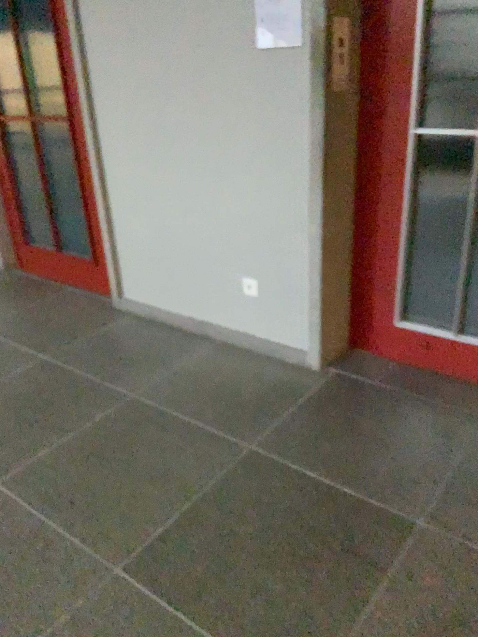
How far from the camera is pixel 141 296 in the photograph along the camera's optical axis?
10.9 ft

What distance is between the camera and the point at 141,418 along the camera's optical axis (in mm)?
2376

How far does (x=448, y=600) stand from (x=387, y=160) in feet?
5.45

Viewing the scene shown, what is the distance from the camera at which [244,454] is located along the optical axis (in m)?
2.13

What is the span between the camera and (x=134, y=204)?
3.08 meters

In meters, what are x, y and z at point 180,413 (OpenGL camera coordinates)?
(-0.25, -0.41, -2.40)

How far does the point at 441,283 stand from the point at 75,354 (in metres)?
1.85

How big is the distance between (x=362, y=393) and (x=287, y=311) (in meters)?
0.53

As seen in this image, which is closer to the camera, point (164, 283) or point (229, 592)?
point (229, 592)

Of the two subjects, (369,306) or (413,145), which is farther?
(369,306)

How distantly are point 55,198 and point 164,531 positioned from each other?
2546mm

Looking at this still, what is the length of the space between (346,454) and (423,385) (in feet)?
2.07

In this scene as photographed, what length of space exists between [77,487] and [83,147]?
1995 mm

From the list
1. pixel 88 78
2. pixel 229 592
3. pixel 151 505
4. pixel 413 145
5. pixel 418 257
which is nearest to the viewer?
pixel 229 592

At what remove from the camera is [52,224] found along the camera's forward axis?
12.3 ft

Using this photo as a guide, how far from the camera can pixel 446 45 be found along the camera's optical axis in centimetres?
210

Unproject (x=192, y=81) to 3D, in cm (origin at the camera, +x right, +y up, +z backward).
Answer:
(-21, 109, -252)

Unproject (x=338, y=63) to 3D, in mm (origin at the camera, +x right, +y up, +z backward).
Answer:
(388, 992, -2132)

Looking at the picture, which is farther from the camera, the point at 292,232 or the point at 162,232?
the point at 162,232

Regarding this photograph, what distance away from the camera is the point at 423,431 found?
86.7 inches

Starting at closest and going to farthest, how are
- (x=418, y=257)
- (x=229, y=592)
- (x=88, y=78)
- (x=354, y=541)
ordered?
(x=229, y=592)
(x=354, y=541)
(x=418, y=257)
(x=88, y=78)

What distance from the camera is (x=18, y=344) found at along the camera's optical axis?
306cm

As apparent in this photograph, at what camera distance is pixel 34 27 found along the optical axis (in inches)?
142
